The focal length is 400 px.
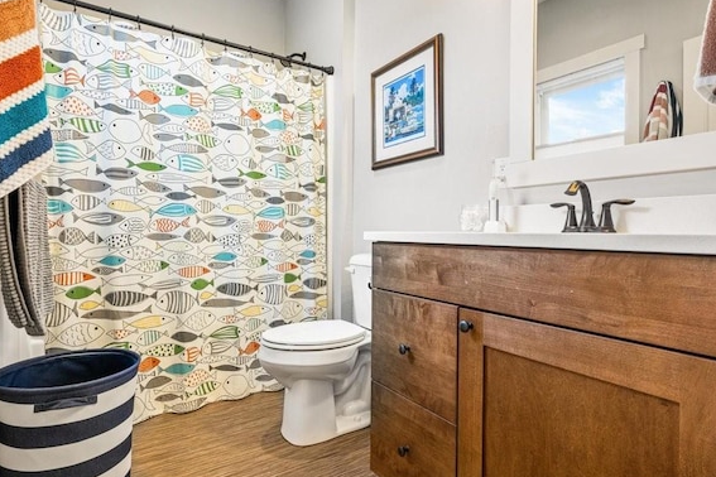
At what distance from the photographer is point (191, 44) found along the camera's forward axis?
78.3 inches

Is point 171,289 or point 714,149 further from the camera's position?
point 171,289

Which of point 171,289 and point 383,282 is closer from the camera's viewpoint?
point 383,282

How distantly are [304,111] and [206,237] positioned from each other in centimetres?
92

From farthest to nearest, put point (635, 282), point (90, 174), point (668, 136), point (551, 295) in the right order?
point (90, 174) → point (668, 136) → point (551, 295) → point (635, 282)

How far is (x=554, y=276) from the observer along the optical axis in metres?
0.79

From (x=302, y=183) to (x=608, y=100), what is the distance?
1578 millimetres

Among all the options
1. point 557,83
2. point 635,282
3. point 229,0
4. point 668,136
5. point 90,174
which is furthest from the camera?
point 229,0

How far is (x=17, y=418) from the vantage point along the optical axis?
1.03m

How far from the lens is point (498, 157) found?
4.78 ft

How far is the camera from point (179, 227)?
1.99 metres

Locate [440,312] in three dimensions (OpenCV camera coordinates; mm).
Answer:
(217, 194, 1051)

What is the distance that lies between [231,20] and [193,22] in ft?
0.83

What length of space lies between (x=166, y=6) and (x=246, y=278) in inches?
70.6

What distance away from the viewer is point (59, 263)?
1.74 m

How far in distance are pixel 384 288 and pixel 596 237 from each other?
0.68m

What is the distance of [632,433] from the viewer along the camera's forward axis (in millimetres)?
682

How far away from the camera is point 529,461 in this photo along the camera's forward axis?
832 mm

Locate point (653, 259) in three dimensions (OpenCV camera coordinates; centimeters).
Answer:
(49, 3, 65)

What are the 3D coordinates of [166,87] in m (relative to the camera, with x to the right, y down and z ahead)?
(-0.93, -0.74, 1.94)

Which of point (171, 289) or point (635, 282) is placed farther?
point (171, 289)

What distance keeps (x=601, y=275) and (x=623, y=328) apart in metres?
0.10

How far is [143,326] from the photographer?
192cm
